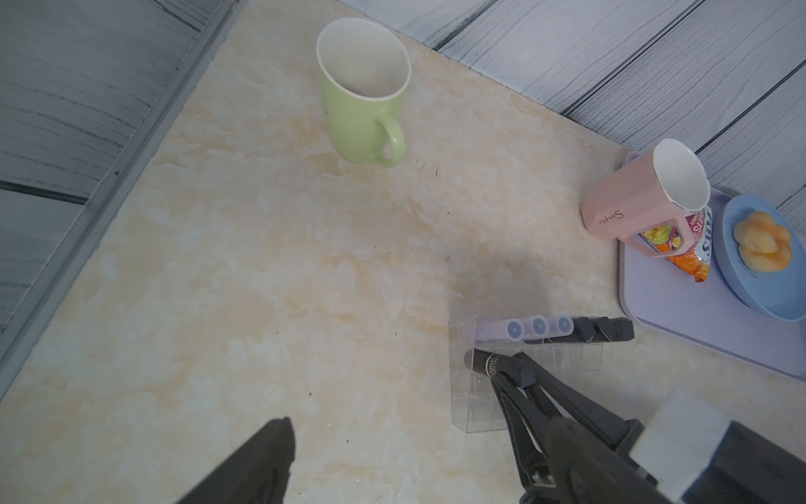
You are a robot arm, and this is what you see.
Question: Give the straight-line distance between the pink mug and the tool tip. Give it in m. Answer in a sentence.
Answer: The gap is 0.347 metres.

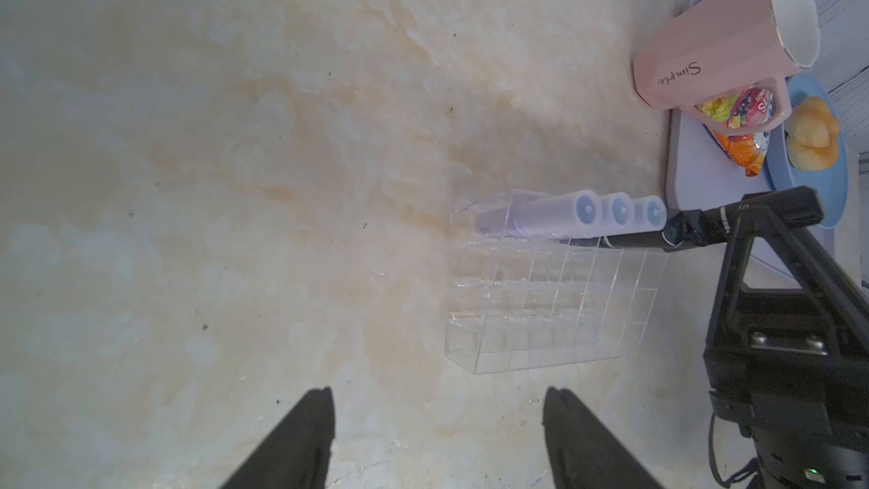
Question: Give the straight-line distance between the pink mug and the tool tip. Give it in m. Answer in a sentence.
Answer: The gap is 0.324 metres.

